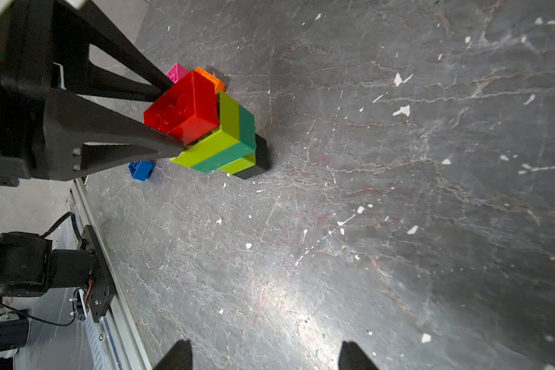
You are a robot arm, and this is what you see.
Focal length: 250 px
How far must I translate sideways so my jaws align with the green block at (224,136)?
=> 35mm to the left.
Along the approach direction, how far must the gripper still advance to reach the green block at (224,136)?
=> 123mm.
